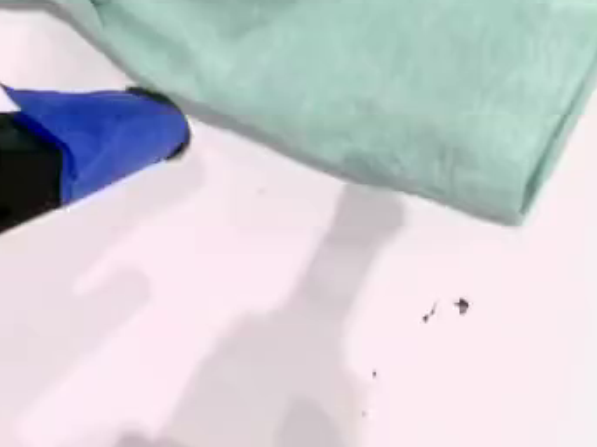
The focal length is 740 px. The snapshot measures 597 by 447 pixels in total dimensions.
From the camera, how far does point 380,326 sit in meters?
0.17

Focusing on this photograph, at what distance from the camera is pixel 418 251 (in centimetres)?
16.5

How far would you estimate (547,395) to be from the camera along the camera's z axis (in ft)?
0.49

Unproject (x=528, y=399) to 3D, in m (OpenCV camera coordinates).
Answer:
(0.043, 0.036, 0.150)

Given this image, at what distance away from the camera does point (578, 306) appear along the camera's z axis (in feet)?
0.49

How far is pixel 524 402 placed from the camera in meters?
0.15

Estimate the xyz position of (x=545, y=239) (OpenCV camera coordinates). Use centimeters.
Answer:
(4.9, 0.3, 15.5)

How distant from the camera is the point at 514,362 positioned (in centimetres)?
15.2

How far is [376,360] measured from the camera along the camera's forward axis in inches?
6.48

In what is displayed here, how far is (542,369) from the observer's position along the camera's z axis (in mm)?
150

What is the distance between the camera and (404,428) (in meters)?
0.16

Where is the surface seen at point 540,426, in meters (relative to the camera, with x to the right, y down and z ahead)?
(0.044, 0.041, 0.148)
